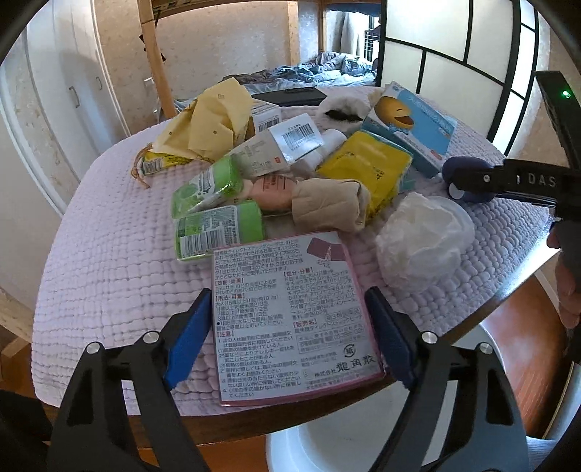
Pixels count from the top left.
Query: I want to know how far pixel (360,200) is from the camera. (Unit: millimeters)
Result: 139 mm
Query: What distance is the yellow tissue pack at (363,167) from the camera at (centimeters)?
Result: 15.4 cm
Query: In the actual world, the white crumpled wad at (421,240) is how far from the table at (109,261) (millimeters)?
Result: 230 mm
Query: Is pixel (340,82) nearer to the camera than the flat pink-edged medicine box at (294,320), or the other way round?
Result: the flat pink-edged medicine box at (294,320)
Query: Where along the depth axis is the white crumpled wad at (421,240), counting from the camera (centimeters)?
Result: 9.7 cm
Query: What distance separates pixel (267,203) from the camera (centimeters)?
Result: 15.4 cm
